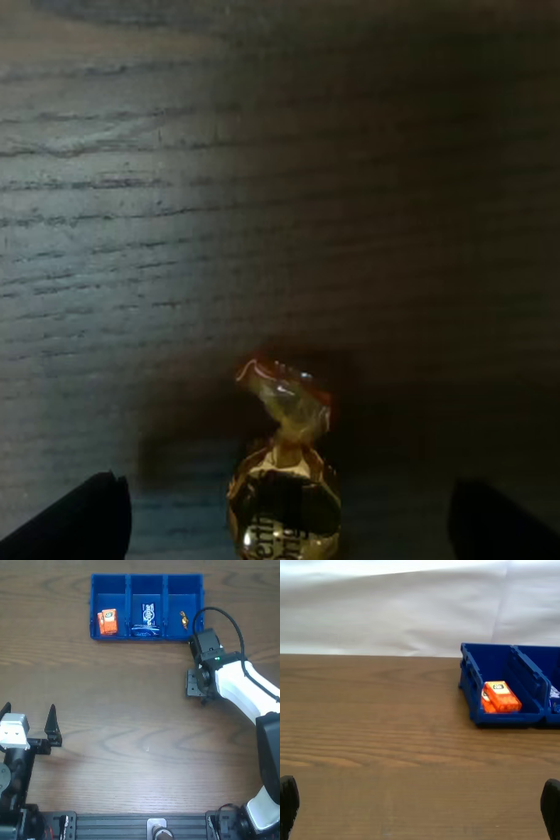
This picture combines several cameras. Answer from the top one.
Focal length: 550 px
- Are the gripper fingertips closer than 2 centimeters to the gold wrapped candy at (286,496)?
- Yes.
